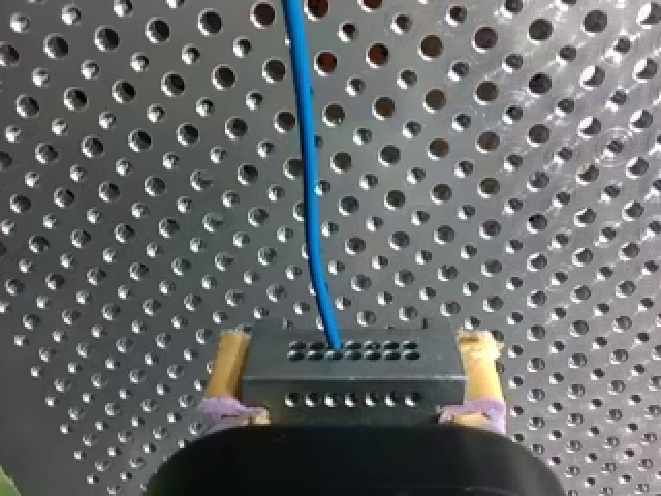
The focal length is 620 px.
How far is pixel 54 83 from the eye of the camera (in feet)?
0.809

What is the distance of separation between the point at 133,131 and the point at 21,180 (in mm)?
55

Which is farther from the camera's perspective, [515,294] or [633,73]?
[515,294]

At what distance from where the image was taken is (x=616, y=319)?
11.72 inches

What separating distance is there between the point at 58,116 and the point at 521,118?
184mm

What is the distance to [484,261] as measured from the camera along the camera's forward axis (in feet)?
0.914

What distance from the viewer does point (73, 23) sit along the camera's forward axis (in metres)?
0.235

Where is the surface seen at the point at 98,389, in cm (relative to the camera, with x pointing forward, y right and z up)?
(32.3, -11.9, -7.3)

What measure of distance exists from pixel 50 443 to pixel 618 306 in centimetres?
30.3

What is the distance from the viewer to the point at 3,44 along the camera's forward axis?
9.45 inches

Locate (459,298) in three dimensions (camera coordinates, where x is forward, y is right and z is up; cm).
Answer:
(28.9, 6.0, -2.4)

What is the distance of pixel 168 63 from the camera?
0.241 m

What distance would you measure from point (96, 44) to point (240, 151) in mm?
65

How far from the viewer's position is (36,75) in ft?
0.810

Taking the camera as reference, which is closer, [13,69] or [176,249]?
[13,69]

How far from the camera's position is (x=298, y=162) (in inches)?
10.35

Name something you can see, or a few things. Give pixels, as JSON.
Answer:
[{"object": "blue cable", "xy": [308, 156]}, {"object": "black connector block", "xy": [354, 381]}]

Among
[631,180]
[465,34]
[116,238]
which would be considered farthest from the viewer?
[116,238]
